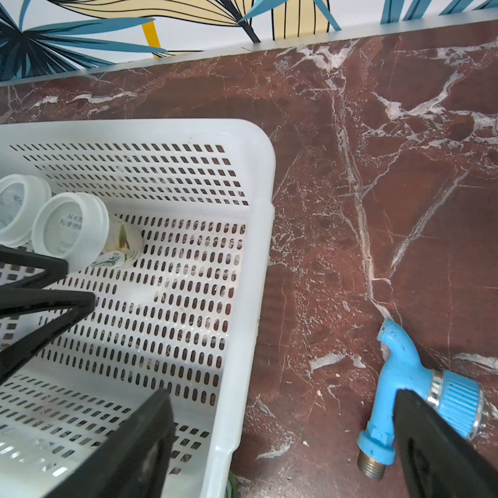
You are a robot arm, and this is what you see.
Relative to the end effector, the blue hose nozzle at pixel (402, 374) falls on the right.
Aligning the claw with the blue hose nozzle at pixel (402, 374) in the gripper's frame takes 94 mm to the right and 94 mm down.
